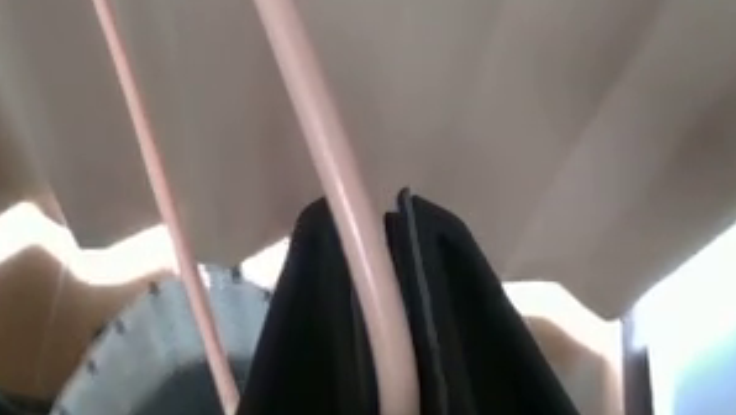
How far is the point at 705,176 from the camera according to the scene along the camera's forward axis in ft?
2.771

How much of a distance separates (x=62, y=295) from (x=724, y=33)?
0.806 m

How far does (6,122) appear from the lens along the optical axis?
825 mm

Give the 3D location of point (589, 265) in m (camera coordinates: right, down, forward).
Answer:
(0.281, 0.076, 1.054)

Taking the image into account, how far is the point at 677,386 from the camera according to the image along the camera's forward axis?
929mm

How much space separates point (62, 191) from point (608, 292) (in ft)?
2.314

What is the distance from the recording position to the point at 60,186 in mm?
939

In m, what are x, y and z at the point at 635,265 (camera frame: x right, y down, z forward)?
(0.324, 0.072, 1.001)

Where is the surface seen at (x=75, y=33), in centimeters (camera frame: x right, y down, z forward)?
(-26.2, -15.4, 70.7)

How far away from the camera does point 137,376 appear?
2.248 ft

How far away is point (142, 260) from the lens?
105.0 centimetres

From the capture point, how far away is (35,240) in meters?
1.038

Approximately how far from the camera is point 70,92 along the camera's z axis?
2.578 ft

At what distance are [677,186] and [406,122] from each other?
298 millimetres

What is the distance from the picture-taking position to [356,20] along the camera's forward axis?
723 mm

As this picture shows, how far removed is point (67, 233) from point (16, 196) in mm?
86
